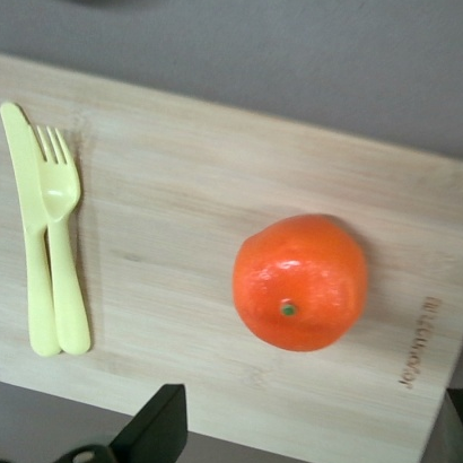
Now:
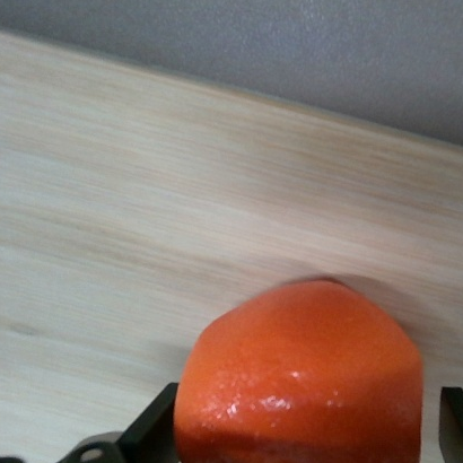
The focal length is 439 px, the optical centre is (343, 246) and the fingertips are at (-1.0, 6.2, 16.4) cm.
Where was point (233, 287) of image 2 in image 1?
[257, 224]
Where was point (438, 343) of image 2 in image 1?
[377, 255]
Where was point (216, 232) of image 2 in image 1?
[249, 192]
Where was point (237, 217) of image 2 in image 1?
[261, 183]
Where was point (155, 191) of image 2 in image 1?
[216, 169]
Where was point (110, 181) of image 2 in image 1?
[190, 164]
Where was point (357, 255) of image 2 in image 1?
[328, 202]
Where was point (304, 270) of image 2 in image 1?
[298, 212]
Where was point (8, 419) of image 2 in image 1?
[117, 320]
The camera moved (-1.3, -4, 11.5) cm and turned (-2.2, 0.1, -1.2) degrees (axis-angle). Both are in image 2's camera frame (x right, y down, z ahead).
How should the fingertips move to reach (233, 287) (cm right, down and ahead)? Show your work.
In image 1: (257, 224)
Lens distortion: small
Without the rotation = (257, 224) rotated by (2.2, -0.1, 1.2) degrees = (257, 205)
Shift in y = 205 - 287 = -82 px
Pixels from centre = 205 - 246 = -41 px
Depth = (focal length × move down - pixels from centre × move ahead) / shift = (439 × (-4) - (-41) × 11.5) / (-82) = (-1756 - (-471.5)) / (-82) = -1284.5 / (-82) = 15.7 cm
Right of the camera = (x - centre x) × depth / focal length = (233 - 343) × 15.7 / 439 = -3.9 cm
Down from the camera = (y - centre y) × depth / focal length = (287 - 246) × 15.7 / 439 = 1.5 cm
Offset = (right, down, depth) - fingertips = (-3.9, 1.5, 15.7) - (-1.0, 6.2, 16.4) = (-2.9, -4.7, -0.7) cm
If I closed now, would that point be between the fingertips? no
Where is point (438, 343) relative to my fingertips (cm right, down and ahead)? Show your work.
In image 1: (377, 255)
Lens distortion: small
Without the rotation = (377, 255) rotated by (2.2, -0.1, 1.2) degrees = (376, 239)
Shift in y = 239 - 343 = -104 px
Pixels from centre = 239 - 246 = -7 px
Depth = (focal length × move down - pixels from centre × move ahead) / shift = (439 × (-4) - (-7) × 11.5) / (-104) = (-1756 - (-80.5)) / (-104) = -1675.5 / (-104) = 16.1 cm
Right of the camera = (x - centre x) × depth / focal length = (438 - 343) × 16.1 / 439 = 3.5 cm
Down from the camera = (y - centre y) × depth / focal length = (343 - 246) × 16.1 / 439 = 3.6 cm
Offset = (right, down, depth) - fingertips = (3.5, 3.6, 16.1) - (-1.0, 6.2, 16.4) = (4.5, -2.6, -0.3) cm
If I closed now, would that point be between the fingertips? no
